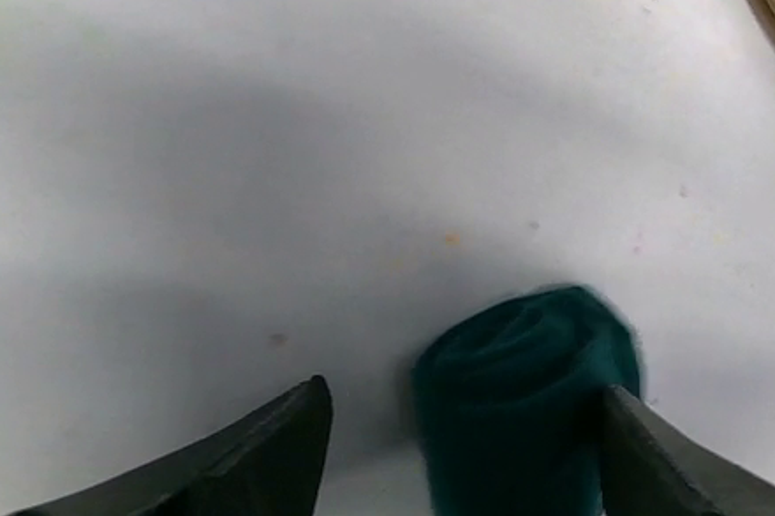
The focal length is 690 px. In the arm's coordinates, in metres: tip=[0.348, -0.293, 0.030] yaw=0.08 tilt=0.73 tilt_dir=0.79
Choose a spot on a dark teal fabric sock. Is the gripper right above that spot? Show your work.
Dark teal fabric sock: at (509, 386)
Where the gripper would land: (457, 398)
Offset right in the picture ~ 0.008 m
Offset up in the picture ~ 0.004 m
Picture right, in the arm's axes = (cos(yaw), sin(yaw)) = (cos(0.08), sin(0.08)) = (0.997, 0.080)
Picture up, in the arm's axes = (-sin(yaw), cos(yaw)) = (-0.080, 0.997)
Move = offset right * picture right + offset up * picture up = 0.008 * (0.997, 0.080) + 0.004 * (-0.080, 0.997) = (0.008, 0.005) m
Goal = tip + move = (0.348, -0.293) + (0.008, 0.005) = (0.356, -0.288) m
Distance to move = sqrt(0.008**2 + 0.005**2) = 0.009 m
Lined up (within 0.02 m)? 0.009 < 0.02, so yes
